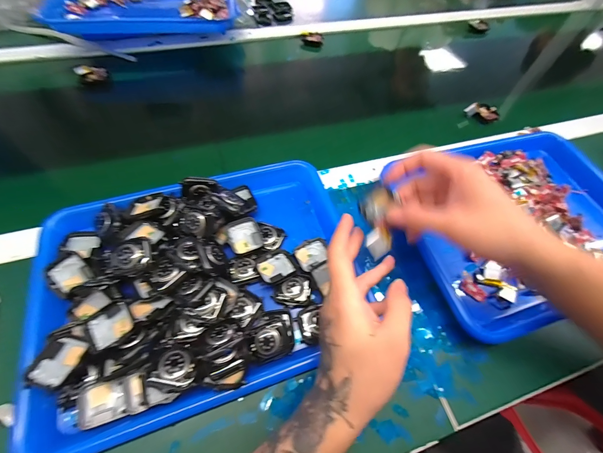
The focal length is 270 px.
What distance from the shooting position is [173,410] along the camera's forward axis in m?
0.235

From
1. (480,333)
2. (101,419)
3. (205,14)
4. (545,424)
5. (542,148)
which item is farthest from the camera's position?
(545,424)

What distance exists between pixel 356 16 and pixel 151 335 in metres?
1.260

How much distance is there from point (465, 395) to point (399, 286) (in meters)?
0.153

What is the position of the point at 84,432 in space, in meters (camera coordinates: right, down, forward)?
(-0.182, 0.173, 0.224)

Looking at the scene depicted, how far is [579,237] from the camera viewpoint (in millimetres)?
355

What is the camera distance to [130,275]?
0.892ft

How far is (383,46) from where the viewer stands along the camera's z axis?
1.119 meters

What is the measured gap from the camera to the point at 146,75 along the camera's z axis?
1.918 ft

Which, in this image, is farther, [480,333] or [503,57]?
[503,57]

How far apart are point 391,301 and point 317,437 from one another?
0.361ft

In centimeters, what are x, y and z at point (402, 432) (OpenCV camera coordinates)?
(9.7, 19.7, 25.6)

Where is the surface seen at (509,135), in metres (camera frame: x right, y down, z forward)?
(0.379, -0.166, 0.487)

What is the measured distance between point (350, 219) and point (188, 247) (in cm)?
17.4

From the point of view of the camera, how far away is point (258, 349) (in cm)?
26.8

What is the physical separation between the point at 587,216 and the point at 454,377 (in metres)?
0.346

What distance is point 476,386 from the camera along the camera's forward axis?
278mm

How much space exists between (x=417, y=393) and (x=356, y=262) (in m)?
0.145

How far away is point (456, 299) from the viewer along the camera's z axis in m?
0.290

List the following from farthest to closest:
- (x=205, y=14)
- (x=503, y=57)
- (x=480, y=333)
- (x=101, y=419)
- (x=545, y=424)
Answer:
(x=503, y=57) → (x=545, y=424) → (x=205, y=14) → (x=480, y=333) → (x=101, y=419)

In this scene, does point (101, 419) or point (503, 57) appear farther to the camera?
point (503, 57)

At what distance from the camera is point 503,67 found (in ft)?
4.946
